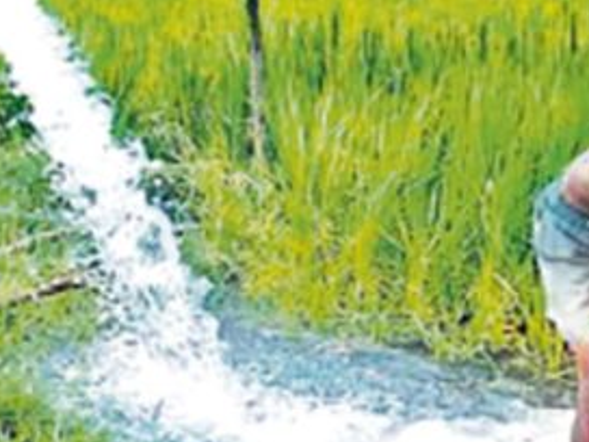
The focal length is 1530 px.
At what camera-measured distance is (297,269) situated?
4187mm

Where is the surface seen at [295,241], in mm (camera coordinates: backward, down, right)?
(-4210, 56, 4)

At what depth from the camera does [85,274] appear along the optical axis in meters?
4.15

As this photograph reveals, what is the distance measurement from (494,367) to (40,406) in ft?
3.58

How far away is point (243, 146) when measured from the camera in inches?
201

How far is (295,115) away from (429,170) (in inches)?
20.8

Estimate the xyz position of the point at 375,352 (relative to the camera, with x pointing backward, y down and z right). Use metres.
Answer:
(-3.81, 0.33, 0.20)

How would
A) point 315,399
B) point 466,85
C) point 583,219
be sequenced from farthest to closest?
point 466,85
point 315,399
point 583,219

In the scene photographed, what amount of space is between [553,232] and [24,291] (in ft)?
5.31

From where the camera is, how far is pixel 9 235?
4801 mm

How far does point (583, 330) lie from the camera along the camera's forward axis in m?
2.98

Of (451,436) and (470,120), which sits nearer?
(451,436)

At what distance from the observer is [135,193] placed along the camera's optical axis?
473 cm

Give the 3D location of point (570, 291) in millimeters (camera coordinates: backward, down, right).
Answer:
(-2984, 139, 543)

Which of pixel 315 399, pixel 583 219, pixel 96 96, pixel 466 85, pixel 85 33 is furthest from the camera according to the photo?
pixel 85 33

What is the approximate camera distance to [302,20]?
6.17 meters

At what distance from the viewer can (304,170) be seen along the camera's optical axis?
4.26 m

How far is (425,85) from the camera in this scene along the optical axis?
4438mm

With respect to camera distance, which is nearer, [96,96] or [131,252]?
[131,252]

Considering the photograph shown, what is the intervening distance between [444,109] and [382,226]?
0.40m

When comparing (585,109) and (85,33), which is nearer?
(585,109)

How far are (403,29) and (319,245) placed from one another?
167 cm

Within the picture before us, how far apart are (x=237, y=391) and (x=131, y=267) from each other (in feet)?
2.38
